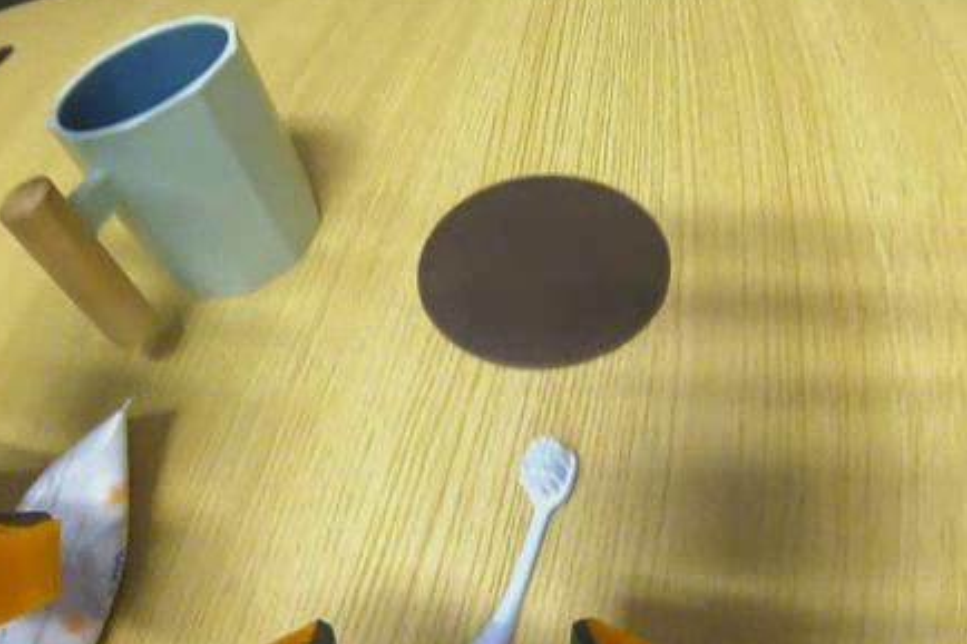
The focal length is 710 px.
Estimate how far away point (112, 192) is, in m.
0.228
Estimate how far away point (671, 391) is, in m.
0.230
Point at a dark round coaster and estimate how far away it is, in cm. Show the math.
Position in the image: (540, 266)
Edge pixels: (419, 271), (669, 271)
Size in pixels = 669 - 419 = 250 px
Physical size ≈ 9.6 cm
Distance from the camera = focal length × physical size / size in pixels = 710 × 9.6 / 250 = 27.3 cm
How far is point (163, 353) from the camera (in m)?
0.280
